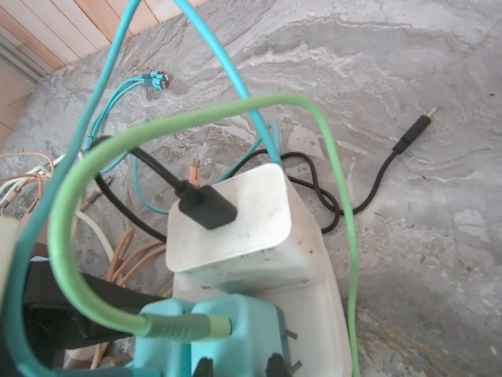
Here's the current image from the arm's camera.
If the photo is cropped starting at the lower edge, would the pale blue rounded socket block located at (240, 354) be removed before the white adapter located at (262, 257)? Answer: Yes.
In standard image coordinates, where y grows downward, which of the pale blue rounded socket block located at (240, 354) or the white adapter has the smaller y value? Answer: The white adapter.
